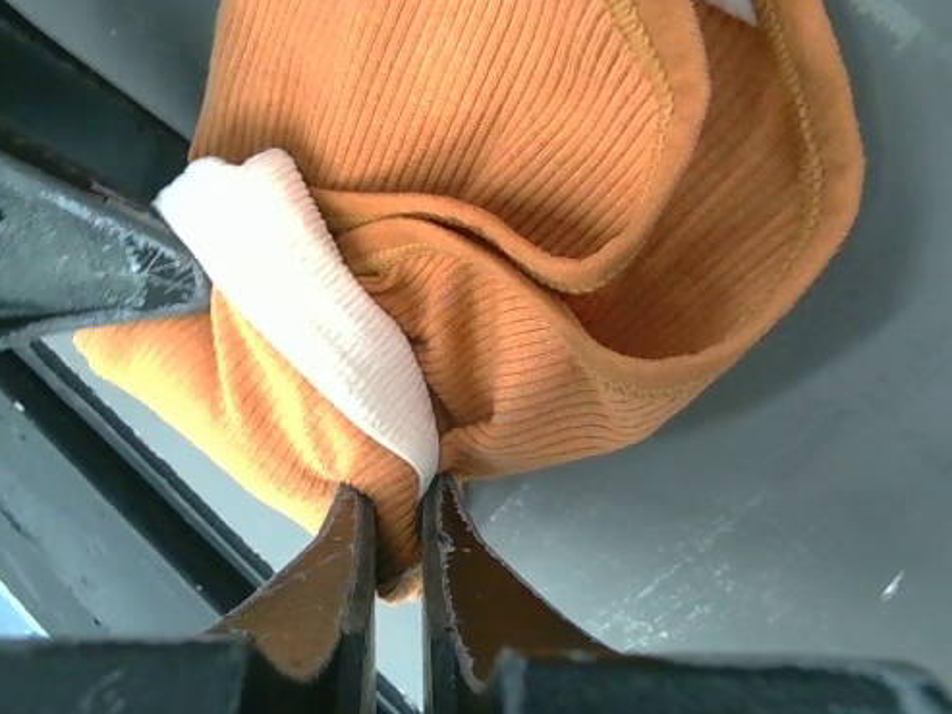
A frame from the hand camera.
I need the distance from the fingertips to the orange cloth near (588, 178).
About 7.1 cm
